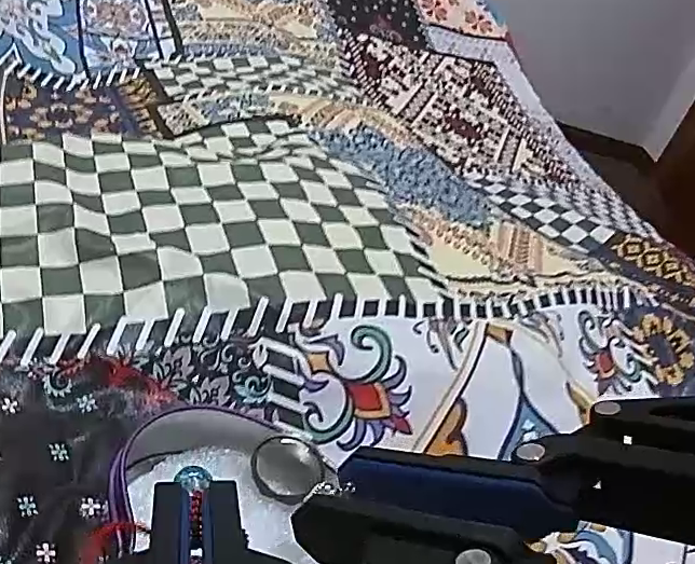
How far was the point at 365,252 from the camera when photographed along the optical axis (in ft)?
0.920

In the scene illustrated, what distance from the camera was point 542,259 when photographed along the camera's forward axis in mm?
355

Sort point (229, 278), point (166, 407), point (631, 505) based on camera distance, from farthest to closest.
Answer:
point (229, 278)
point (166, 407)
point (631, 505)

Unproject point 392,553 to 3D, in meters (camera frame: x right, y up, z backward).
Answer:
(0.011, -0.055, -0.130)

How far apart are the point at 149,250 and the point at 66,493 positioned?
9.6cm

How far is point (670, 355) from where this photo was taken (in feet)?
1.104

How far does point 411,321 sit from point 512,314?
6.0 cm

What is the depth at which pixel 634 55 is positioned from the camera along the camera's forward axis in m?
2.014

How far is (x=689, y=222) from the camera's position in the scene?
2063mm

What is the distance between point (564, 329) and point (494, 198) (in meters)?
0.227

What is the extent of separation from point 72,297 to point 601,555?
0.235 metres

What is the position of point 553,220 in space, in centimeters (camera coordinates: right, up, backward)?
(15.3, 4.6, -47.4)

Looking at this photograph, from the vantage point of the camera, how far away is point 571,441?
5.83 inches

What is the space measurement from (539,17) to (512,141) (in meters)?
1.359

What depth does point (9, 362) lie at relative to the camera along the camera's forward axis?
0.199 metres

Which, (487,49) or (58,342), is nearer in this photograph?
(58,342)

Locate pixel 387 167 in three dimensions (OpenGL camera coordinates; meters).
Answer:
(0.023, 0.063, -0.362)

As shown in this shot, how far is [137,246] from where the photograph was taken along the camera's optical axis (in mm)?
238

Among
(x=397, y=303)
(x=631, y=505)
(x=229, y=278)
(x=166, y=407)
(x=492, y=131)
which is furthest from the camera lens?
(x=492, y=131)

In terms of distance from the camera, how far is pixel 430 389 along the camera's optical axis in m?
0.246

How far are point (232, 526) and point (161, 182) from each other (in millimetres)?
203

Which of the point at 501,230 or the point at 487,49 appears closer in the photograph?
the point at 501,230

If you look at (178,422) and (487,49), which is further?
(487,49)
